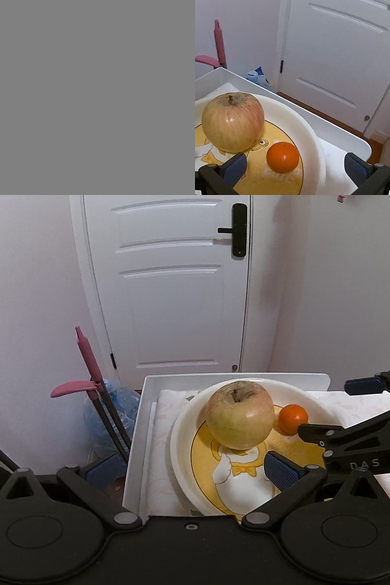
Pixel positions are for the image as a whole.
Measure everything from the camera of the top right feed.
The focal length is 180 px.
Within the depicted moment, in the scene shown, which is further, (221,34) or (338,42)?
(338,42)

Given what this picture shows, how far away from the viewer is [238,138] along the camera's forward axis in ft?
0.561

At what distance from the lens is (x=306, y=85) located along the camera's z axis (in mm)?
1332

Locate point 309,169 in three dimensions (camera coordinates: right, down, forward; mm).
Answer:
(19, 80, 187)

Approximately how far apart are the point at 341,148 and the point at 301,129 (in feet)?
0.205

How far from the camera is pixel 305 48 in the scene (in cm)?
117.5

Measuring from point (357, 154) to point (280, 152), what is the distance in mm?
105

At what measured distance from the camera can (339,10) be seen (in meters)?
0.921

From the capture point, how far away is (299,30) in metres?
1.124

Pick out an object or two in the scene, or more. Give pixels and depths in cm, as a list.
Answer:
- white plate (311,133): 20.9 cm
- small orange (283,157): 18.0 cm
- white door (345,43): 101.2 cm
- large apple (232,121): 16.8 cm
- white tray (349,136): 21.3 cm

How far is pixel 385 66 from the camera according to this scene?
0.935 metres

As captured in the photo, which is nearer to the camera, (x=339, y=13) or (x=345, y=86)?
(x=339, y=13)

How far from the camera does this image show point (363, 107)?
1158 millimetres

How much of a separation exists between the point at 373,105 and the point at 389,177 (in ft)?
3.747

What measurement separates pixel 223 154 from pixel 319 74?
108.0 centimetres

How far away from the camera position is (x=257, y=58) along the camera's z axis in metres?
1.149

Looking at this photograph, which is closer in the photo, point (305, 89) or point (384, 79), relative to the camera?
point (384, 79)

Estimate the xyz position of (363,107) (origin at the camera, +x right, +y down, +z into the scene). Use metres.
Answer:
(0.481, 0.060, 1.158)
